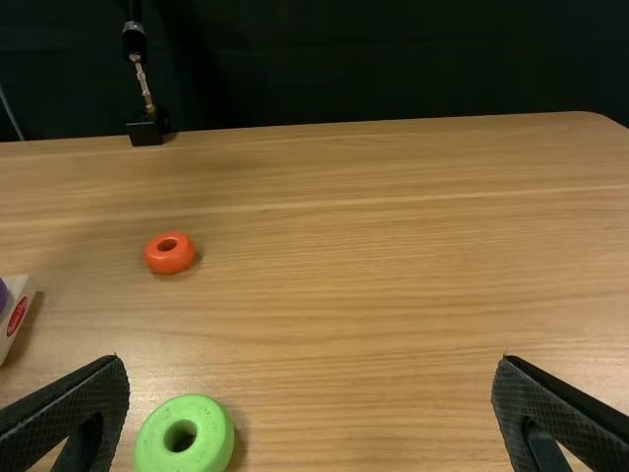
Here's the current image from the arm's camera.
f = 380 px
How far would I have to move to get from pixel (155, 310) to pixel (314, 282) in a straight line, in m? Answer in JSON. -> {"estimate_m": 0.130}
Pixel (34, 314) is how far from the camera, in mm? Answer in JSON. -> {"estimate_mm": 307}
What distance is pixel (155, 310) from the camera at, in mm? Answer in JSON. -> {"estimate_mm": 305}
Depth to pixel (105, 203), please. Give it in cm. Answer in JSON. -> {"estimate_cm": 44.1}
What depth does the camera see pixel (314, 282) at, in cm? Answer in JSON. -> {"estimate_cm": 32.2}
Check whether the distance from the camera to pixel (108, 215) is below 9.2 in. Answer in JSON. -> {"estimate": false}
